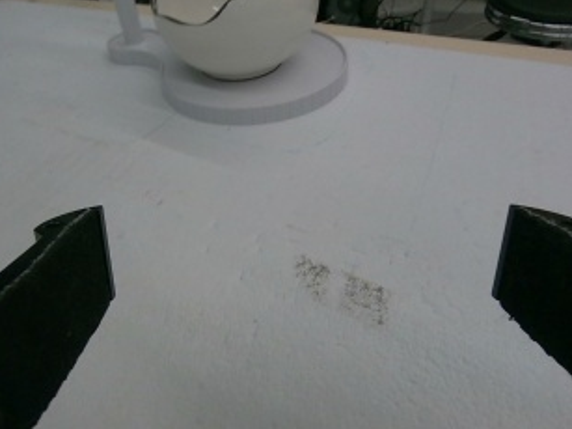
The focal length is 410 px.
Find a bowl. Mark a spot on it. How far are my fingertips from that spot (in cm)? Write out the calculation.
Where the fingertips would meet: pixel (290, 228), depth ≈ 11.2 cm
Bowl: pixel (235, 25), depth ≈ 28.0 cm
Forward = object depth - fingertip depth = 28.0 - 11.2 = 16.8 cm
Right of the fingertips ≈ -2.5 cm
Down from the fingertips ≈ -13.1 cm
Total distance = sqrt(forward^2 + right^2 + down^2) = sqrt(16.8^2 + (-2.5)^2 + (-13.1)^2) = 21.4 cm
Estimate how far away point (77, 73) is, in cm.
40.4
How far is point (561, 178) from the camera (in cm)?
24.8
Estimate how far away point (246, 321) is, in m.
0.19
